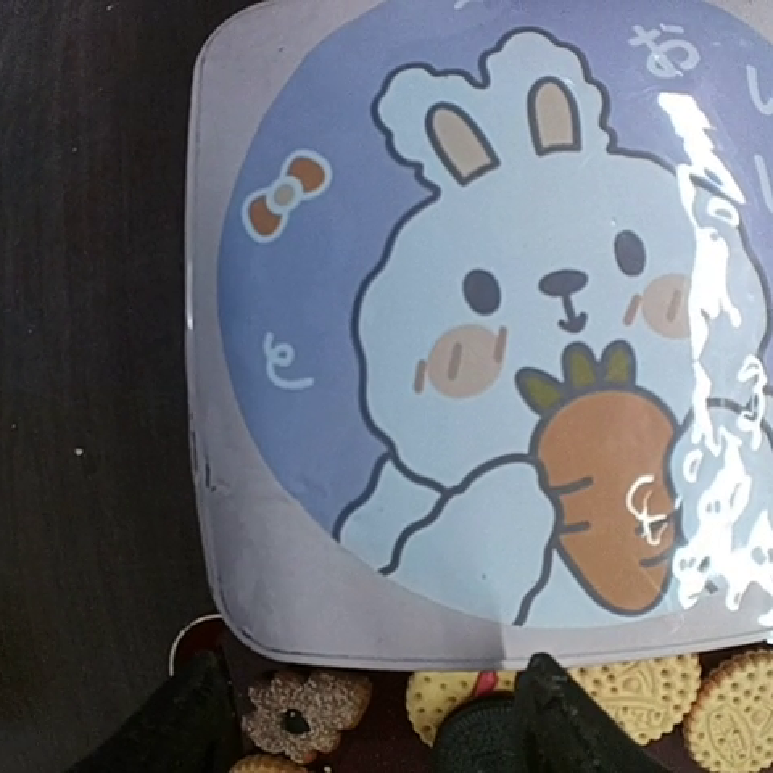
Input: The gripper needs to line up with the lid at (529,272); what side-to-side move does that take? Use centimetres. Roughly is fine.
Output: The lateral shift required before the jaws line up with the lid at (529,272) is 3 cm right.
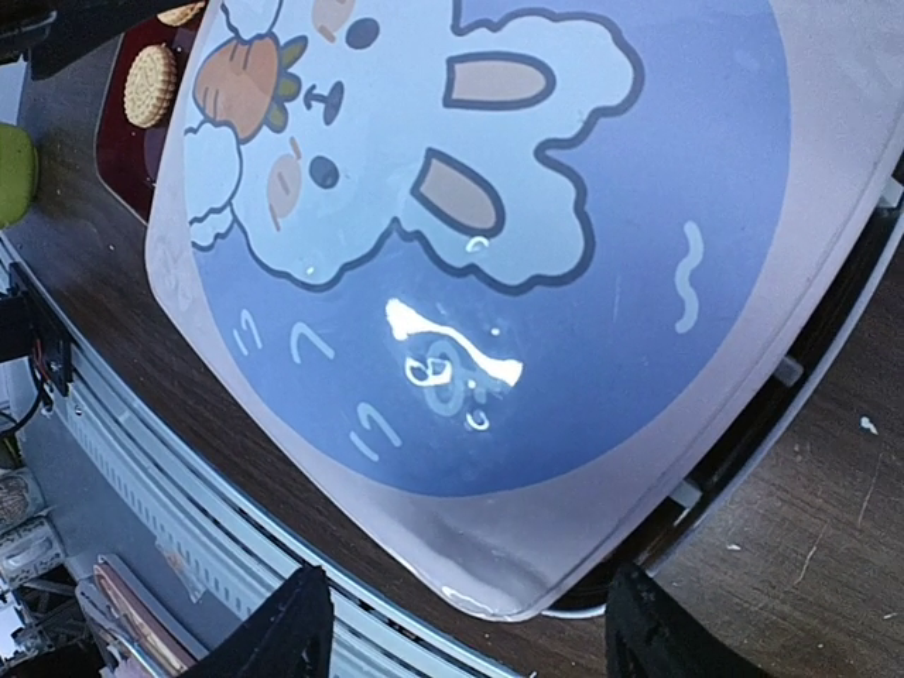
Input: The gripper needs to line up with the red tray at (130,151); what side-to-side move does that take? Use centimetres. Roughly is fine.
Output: The lateral shift required before the jaws line up with the red tray at (130,151) is 19 cm left.
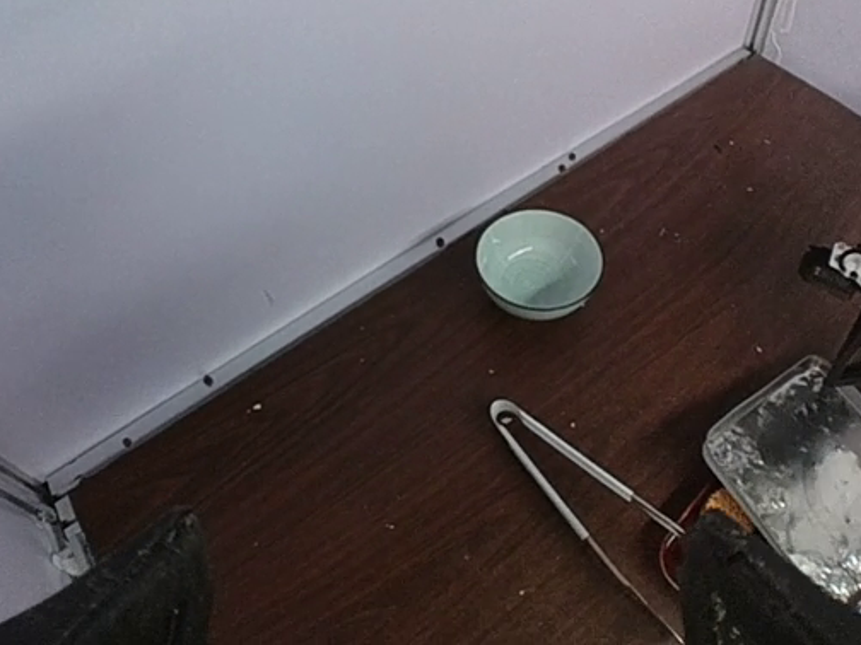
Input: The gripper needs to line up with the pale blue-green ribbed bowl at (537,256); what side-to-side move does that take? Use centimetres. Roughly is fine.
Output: The lateral shift required before the jaws line up with the pale blue-green ribbed bowl at (537,256) is 9 cm right.
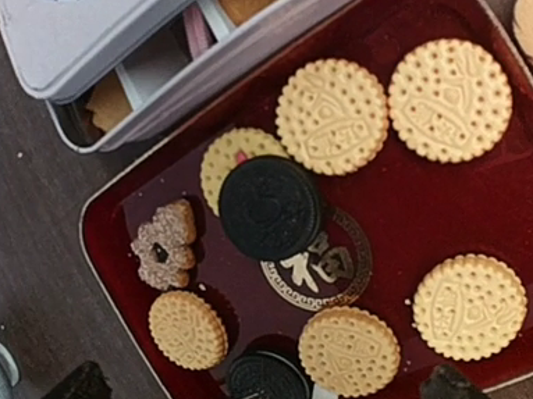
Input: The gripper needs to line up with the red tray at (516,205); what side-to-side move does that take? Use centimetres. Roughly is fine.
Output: The lateral shift required before the jaws line up with the red tray at (516,205) is 10 cm right.
